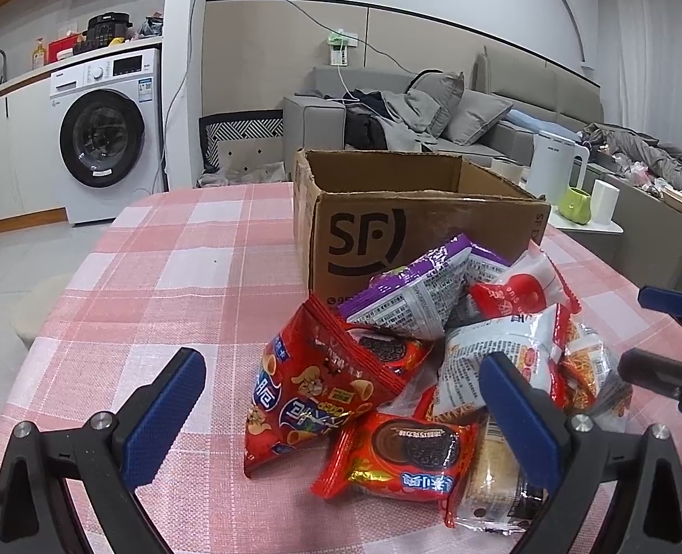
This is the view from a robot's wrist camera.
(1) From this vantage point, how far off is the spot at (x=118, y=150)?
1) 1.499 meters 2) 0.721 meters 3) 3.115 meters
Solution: 1
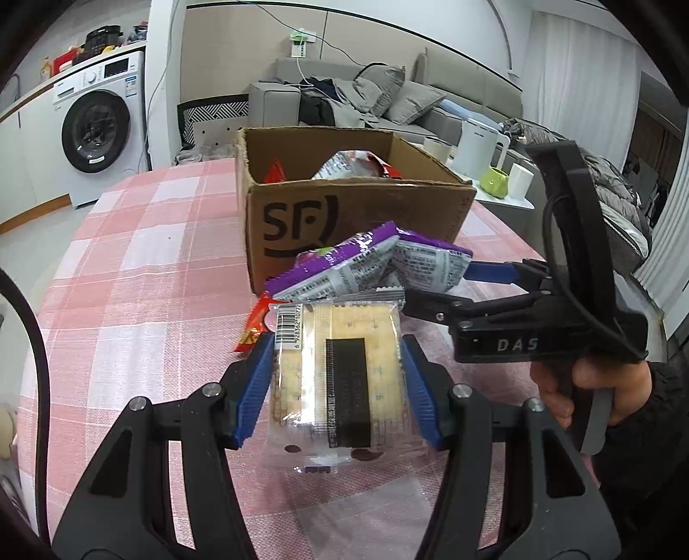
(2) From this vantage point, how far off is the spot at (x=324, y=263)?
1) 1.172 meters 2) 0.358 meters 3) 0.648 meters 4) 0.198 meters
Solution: 4
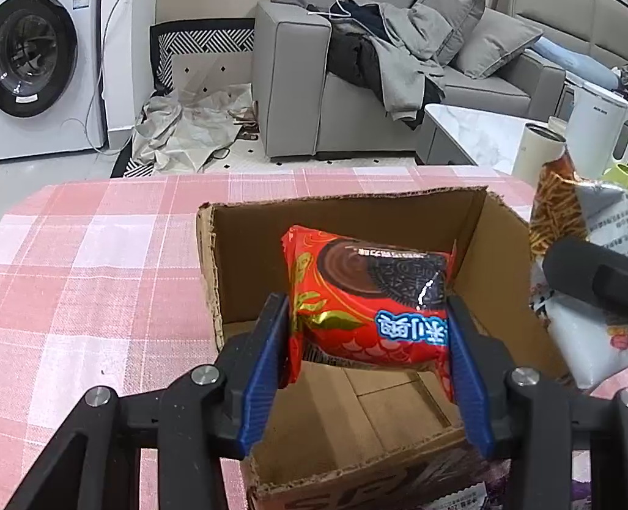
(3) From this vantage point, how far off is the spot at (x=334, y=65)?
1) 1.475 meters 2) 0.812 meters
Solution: 1
